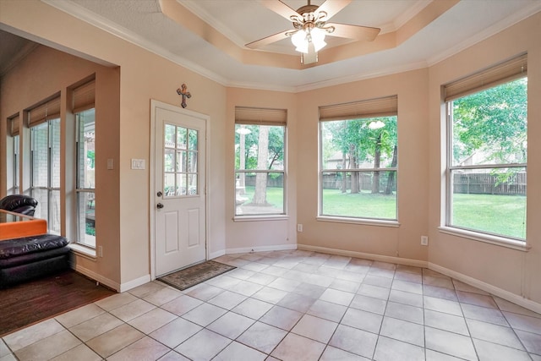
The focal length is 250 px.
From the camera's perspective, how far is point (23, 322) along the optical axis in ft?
6.89

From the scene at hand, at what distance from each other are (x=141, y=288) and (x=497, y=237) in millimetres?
3794

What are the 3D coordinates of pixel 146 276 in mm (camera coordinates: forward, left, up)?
(2865, 1415, -1092)

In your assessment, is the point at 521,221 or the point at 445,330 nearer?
the point at 445,330

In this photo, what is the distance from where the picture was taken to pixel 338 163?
3.96m

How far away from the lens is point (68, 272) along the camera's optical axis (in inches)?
124

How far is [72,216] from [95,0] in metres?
2.64

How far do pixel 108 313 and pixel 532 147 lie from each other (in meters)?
4.09

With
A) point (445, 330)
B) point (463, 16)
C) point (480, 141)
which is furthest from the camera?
point (480, 141)

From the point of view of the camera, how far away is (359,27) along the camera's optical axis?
2.06 metres

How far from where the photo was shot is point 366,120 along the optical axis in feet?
12.3

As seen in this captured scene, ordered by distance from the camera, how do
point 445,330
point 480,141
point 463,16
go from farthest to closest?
point 480,141 → point 463,16 → point 445,330

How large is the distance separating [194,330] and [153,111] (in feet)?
7.58

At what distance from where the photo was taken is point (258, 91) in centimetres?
404

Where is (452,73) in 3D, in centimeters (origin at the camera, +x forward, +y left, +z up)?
(297, -216, 126)

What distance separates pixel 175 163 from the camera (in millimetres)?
3230

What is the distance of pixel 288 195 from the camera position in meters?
4.15

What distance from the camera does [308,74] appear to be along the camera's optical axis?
12.1 ft

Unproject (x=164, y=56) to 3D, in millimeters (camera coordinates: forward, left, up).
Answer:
(3002, 1270, 1488)

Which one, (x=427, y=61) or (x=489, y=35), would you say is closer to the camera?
(x=489, y=35)

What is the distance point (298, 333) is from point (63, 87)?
13.3 ft

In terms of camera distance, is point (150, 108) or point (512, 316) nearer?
point (512, 316)

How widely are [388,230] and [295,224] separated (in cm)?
140
